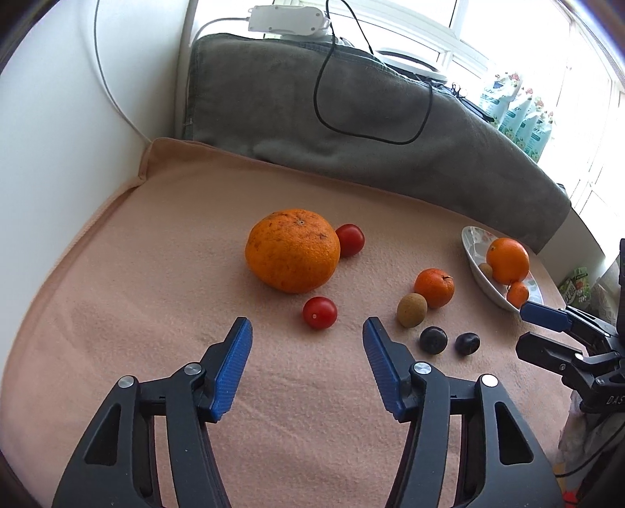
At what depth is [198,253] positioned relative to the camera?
19.3 centimetres

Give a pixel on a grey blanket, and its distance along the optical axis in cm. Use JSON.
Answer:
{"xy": [351, 129], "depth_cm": 27.9}

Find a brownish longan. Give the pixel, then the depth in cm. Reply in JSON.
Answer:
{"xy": [411, 310], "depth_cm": 17.7}

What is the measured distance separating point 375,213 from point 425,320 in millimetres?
161

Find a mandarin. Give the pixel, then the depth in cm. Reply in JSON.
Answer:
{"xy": [434, 287], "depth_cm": 19.7}

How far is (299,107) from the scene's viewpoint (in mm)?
266

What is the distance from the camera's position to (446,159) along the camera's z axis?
28.5 centimetres

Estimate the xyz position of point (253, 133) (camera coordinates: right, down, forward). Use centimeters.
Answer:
(-7.7, -18.0, 30.1)

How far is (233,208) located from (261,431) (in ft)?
0.698

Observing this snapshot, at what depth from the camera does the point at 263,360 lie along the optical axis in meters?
0.142

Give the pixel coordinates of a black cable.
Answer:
[321,72]

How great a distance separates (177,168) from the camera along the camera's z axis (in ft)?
0.886

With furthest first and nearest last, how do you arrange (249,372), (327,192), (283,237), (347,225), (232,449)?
(327,192) → (347,225) → (283,237) → (249,372) → (232,449)

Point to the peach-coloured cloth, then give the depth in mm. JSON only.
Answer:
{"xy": [156, 273], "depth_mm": 166}

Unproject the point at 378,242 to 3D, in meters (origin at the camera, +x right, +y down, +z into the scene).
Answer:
(0.080, -0.020, 0.265)

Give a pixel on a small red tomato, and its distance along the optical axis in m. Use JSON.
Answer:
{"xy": [320, 312], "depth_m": 0.164}

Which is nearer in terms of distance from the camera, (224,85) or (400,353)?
(400,353)

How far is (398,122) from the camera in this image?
26.9cm

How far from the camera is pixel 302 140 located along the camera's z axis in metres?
0.301

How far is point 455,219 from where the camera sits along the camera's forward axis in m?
0.353

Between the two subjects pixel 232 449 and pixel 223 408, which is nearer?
pixel 223 408

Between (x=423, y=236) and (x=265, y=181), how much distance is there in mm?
224

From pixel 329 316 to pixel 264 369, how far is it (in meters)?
0.058
